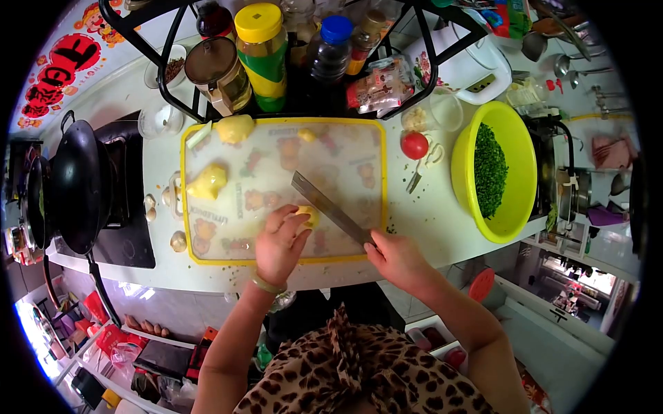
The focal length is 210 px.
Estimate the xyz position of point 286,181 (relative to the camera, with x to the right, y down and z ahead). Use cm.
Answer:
(-7.0, -4.8, 40.9)

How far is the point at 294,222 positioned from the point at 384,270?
6.31 inches

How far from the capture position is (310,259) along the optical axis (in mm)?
433

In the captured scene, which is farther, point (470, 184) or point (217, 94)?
point (470, 184)

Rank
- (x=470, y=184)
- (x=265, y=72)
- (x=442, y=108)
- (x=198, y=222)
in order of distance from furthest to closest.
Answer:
1. (x=442, y=108)
2. (x=198, y=222)
3. (x=470, y=184)
4. (x=265, y=72)

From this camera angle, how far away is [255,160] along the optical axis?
394mm

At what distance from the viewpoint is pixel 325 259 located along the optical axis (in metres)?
0.435

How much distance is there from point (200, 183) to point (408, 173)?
1.444 ft

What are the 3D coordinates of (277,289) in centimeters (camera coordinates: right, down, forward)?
(-7.6, 14.2, 33.6)

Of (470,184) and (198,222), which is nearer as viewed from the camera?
(470,184)

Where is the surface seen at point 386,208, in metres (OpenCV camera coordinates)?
(0.137, 0.006, 0.443)

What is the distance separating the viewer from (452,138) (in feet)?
1.492

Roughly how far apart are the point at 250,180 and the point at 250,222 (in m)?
0.083

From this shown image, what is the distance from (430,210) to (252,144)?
1.420 feet

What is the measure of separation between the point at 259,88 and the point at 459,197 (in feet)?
1.705

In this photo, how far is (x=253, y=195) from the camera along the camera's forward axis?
400 mm

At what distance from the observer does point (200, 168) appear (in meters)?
0.372

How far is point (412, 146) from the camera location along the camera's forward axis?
16.34 inches

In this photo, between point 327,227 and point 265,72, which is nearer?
point 265,72

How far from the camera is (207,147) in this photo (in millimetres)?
374

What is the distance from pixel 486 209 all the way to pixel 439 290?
35.7cm

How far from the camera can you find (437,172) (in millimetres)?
460

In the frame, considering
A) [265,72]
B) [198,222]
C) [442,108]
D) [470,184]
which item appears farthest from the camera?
[442,108]
